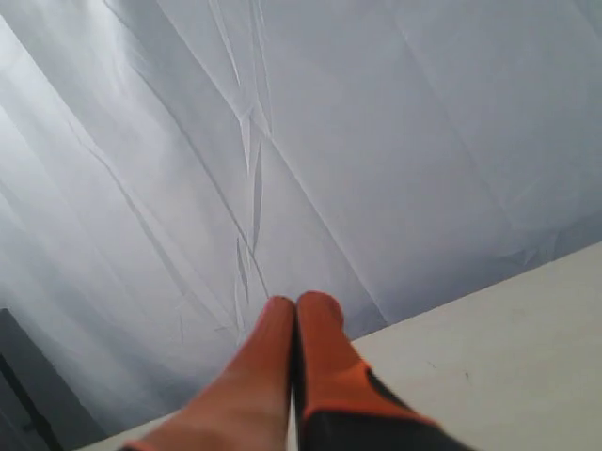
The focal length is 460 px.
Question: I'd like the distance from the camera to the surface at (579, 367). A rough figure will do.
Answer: 43 cm

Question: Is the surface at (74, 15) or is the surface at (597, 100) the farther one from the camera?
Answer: the surface at (74, 15)

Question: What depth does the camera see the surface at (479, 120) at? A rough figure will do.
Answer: 65 cm

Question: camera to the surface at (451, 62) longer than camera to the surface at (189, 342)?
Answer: no

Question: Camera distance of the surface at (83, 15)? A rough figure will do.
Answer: 73 cm

